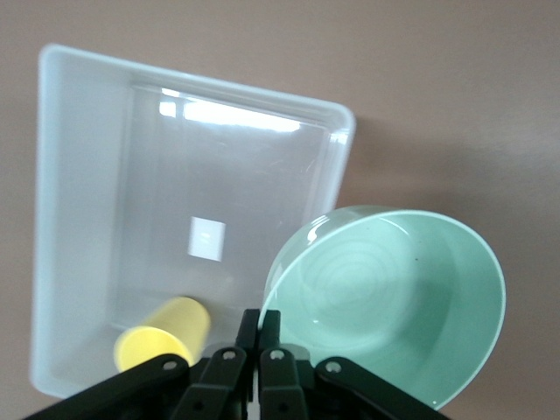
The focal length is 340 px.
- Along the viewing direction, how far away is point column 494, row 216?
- The depth is 33.7 centimeters.
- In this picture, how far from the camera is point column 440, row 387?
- 17.4 centimeters, roughly.
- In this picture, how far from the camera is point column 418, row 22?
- Roughly 30.8 centimeters.
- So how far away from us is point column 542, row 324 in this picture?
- Its depth is about 35.3 centimeters.
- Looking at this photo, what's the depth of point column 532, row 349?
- It's 36.1 centimeters away.
